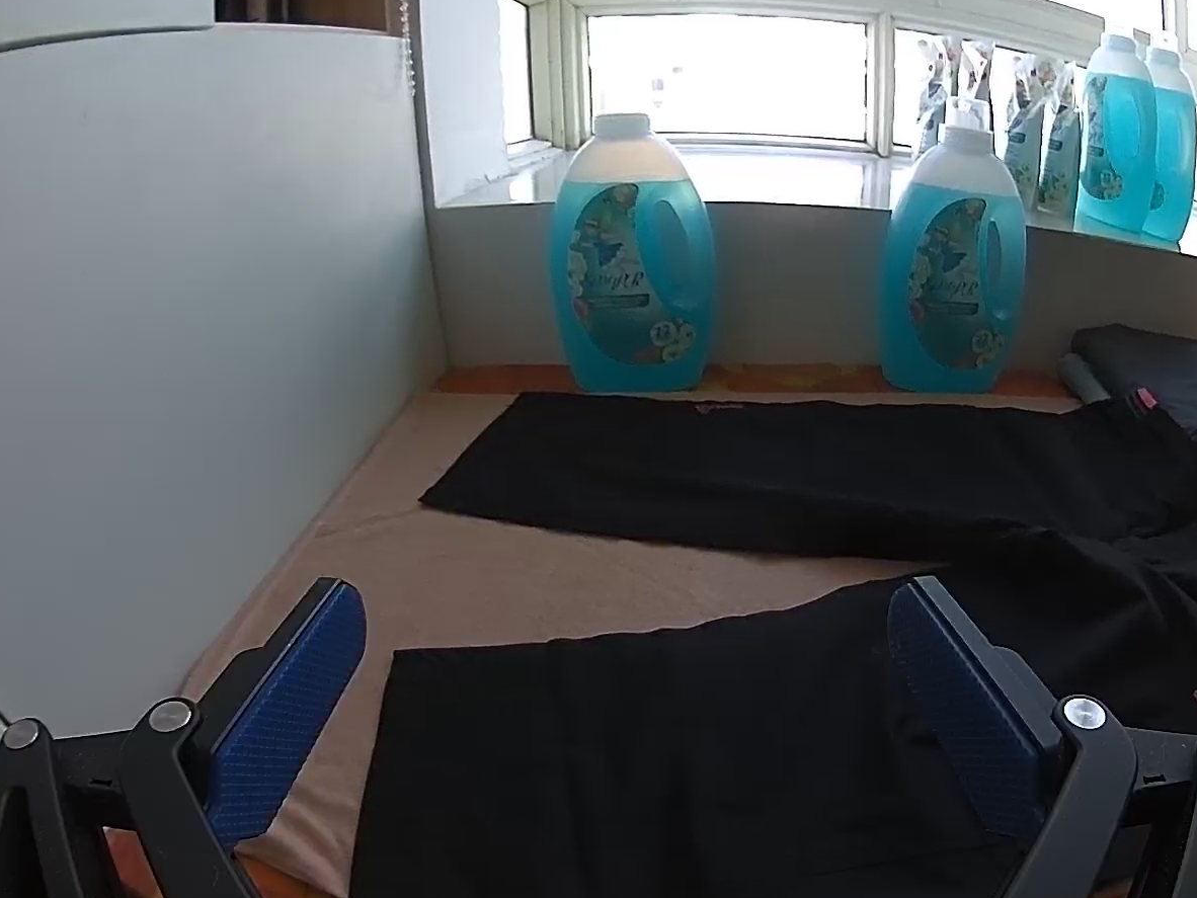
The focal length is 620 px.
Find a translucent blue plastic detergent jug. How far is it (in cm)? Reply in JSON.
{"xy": [630, 232], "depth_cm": 48.8}
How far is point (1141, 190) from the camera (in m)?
0.56
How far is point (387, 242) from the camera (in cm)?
50.3
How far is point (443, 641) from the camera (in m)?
0.31
